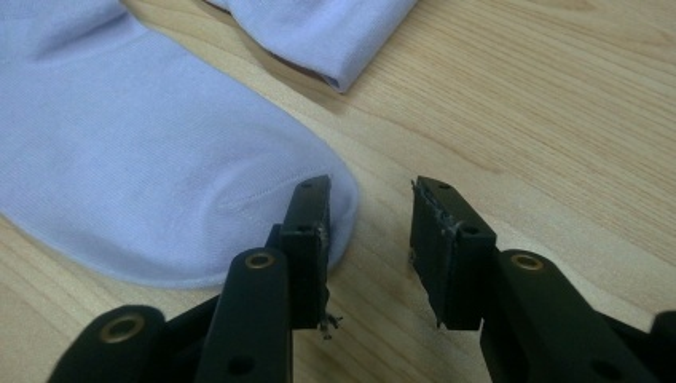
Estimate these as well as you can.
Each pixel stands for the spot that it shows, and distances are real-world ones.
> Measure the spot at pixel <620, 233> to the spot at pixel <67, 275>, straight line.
179 millimeters
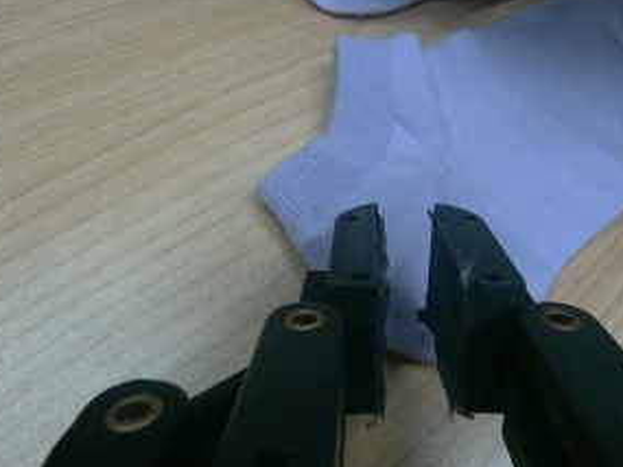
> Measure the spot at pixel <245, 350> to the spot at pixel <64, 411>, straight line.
38 millimeters
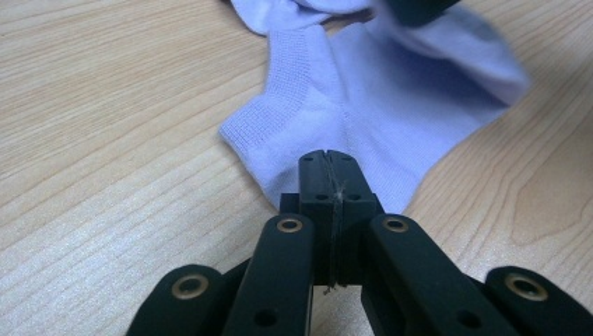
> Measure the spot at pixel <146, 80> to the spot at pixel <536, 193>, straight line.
173 millimeters
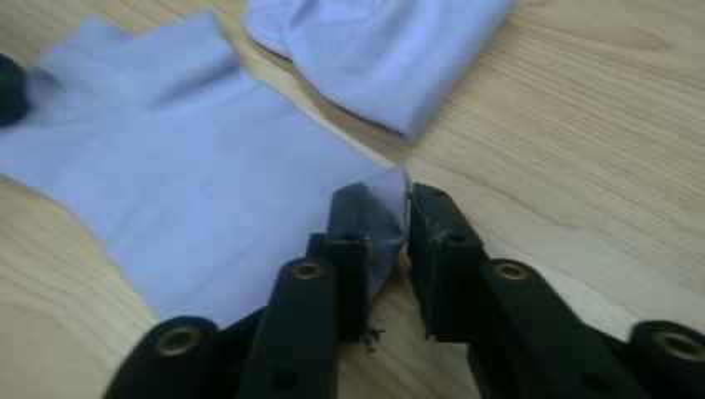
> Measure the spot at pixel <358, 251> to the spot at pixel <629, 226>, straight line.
103 millimeters
